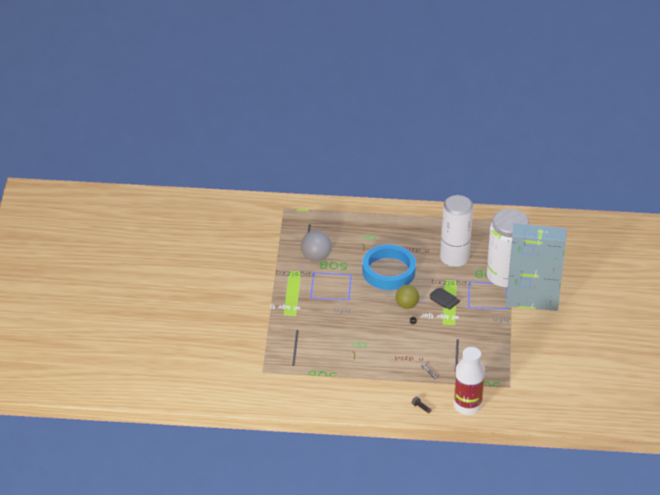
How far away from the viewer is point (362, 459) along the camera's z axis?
16.461 ft

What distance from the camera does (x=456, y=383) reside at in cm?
388.8

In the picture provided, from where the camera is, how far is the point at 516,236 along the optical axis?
13.133 feet

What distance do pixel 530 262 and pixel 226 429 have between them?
1.247 meters

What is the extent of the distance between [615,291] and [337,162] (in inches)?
67.42

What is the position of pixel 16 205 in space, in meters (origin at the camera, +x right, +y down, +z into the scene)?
(-0.586, -0.079, 4.302)

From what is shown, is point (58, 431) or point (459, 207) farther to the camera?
point (58, 431)

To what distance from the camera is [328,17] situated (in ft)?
20.395

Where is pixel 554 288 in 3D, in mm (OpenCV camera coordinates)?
(398, 72, 4073)

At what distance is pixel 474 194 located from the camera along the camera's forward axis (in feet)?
18.643

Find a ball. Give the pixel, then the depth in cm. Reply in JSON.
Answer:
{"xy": [407, 296], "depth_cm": 407.9}

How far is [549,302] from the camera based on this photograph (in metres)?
4.097

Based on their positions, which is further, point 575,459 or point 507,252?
point 575,459

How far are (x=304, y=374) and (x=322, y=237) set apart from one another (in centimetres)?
30.4

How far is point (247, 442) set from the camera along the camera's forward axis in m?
5.050

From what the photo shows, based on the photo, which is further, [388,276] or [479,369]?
[388,276]

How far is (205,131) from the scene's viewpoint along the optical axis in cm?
584.8

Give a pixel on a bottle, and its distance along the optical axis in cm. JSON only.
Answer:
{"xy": [469, 383], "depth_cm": 386.6}

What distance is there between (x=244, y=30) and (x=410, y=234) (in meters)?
2.025
